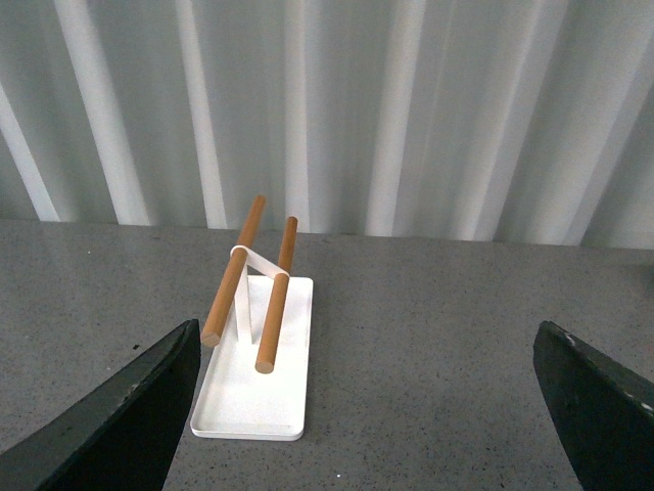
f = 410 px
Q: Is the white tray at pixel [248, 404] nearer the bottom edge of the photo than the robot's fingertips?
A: Yes.
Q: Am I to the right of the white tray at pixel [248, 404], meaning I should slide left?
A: Yes
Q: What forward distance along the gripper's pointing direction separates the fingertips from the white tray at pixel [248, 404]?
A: It's 203 mm.
